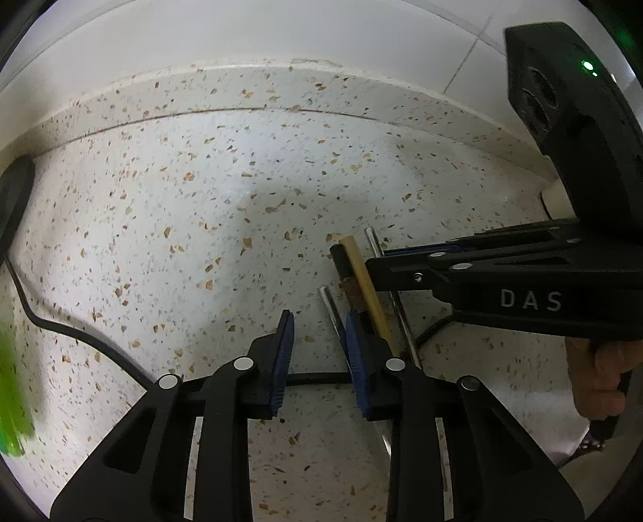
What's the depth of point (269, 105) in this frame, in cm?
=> 18.6
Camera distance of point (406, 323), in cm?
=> 13.5
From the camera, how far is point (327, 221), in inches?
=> 6.3
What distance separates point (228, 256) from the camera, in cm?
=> 14.0
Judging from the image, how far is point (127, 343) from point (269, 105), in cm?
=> 21.3
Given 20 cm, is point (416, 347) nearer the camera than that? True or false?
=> true
